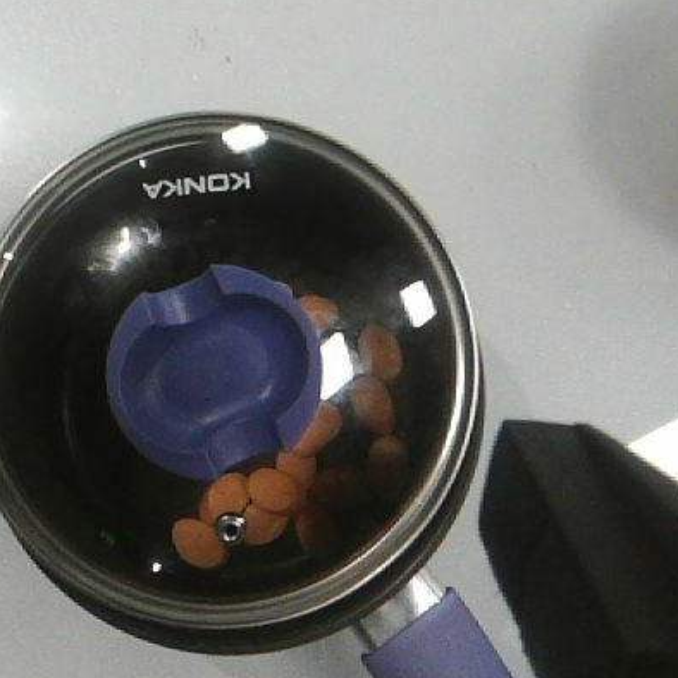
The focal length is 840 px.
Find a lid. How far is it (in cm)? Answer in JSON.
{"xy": [221, 353], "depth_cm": 23.8}
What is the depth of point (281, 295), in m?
0.23
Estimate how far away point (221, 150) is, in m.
0.29
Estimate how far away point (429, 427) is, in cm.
27.5
